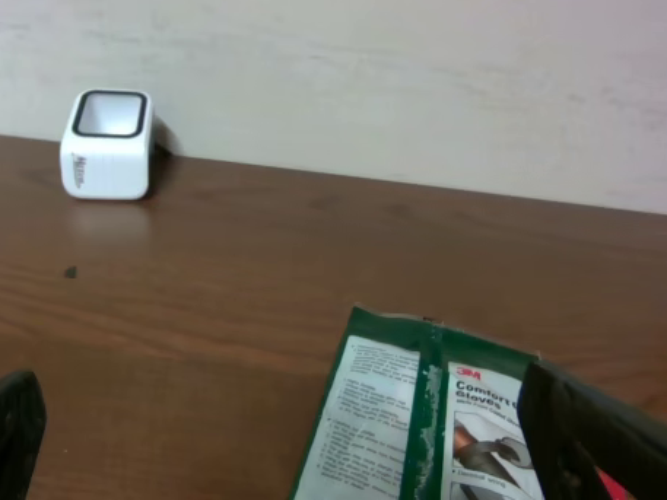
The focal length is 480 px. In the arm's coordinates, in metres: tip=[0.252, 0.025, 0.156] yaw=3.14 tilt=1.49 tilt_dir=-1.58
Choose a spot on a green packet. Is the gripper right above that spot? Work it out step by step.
Green packet: pixel (423, 411)
Where the gripper would land: below the image
Offset right in the image ≈ 0.099 m
Offset up in the image ≈ 0.129 m
Image right, in the arm's axes = (cos(yaw), sin(yaw)) = (cos(3.14), sin(3.14)) = (-1.000, 0.002)
Image up, in the arm's axes = (-sin(yaw), cos(yaw)) = (-0.002, -1.000)
Move = offset right × image right + offset up × image up = 0.099 × (-1.000, 0.002) + 0.129 × (-0.002, -1.000) = (-0.099, -0.129) m
Goal = tip + move = (0.252, 0.025) + (-0.099, -0.129) = (0.153, -0.104) m
Length of the move = √((-0.099)² + (-0.129)²) = 0.163 m
Lined up (within 0.02 m)? 0.163 ≥ 0.02, so no
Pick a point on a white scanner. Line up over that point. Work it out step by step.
White scanner: pixel (111, 145)
Where the gripper would land: below the image
Offset right in the image ≈ -0.159 m
Offset up in the image ≈ 0.388 m
Image right, in the arm's axes = (cos(yaw), sin(yaw)) = (cos(3.14), sin(3.14)) = (-1.000, 0.002)
Image up, in the arm's axes = (-sin(yaw), cos(yaw)) = (-0.002, -1.000)
Move = offset right × image right + offset up × image up = -0.159 × (-1.000, 0.002) + 0.388 × (-0.002, -1.000) = (0.158, -0.388) m
Goal = tip + move = (0.252, 0.025) + (0.158, -0.388) = (0.410, -0.363) m
Length of the move = √(0.158² + (-0.388)²) = 0.419 m
Lined up before moving (within 0.02 m)? 0.419 ≥ 0.02, so no
